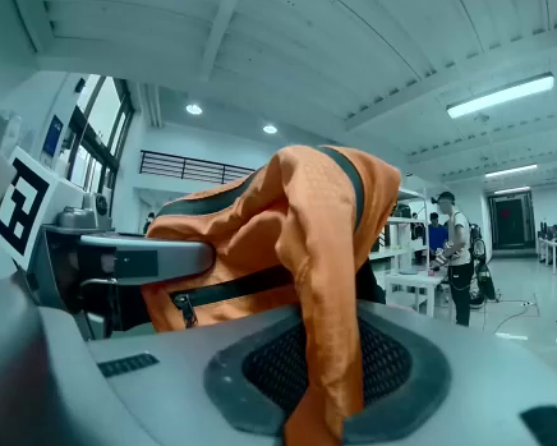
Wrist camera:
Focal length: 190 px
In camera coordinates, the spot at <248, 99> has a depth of 1.98 metres.
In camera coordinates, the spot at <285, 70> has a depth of 1.75 metres.
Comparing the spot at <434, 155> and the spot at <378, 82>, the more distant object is the spot at <434, 155>.
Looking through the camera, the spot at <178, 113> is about 6.59 metres away.
